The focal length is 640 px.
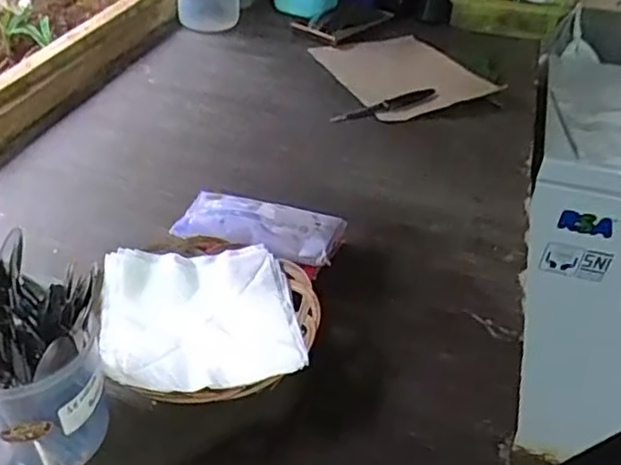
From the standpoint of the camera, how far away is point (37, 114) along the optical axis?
40.62 inches

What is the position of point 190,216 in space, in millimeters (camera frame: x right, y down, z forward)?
(-151, -20, 797)

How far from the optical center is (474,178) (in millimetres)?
1001

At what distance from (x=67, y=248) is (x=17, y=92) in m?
0.355

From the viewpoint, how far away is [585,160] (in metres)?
1.294

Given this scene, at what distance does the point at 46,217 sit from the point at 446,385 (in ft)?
1.816

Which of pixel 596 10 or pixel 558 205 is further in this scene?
pixel 596 10

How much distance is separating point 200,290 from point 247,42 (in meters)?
0.811

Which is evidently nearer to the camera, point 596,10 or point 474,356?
point 474,356

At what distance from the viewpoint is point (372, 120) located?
1155 mm

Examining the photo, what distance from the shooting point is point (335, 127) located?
3.745ft

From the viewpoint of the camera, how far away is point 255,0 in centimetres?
160.7

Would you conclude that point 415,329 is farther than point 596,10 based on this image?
No

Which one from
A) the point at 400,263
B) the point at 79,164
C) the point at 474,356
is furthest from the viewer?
the point at 79,164

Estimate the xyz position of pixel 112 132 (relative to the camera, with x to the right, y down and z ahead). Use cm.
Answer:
(-32.0, -16.0, 101.8)

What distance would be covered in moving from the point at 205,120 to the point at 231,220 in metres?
0.398

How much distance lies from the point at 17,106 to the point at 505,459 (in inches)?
33.89

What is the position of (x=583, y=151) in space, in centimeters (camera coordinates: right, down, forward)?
(52.0, -15.1, 132.3)

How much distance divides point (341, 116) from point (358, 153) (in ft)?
0.366

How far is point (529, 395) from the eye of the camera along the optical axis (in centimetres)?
149.9

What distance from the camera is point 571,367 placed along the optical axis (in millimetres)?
1463

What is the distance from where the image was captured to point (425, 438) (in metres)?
0.609

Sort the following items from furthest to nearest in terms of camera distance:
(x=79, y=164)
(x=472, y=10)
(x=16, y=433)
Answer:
1. (x=472, y=10)
2. (x=79, y=164)
3. (x=16, y=433)
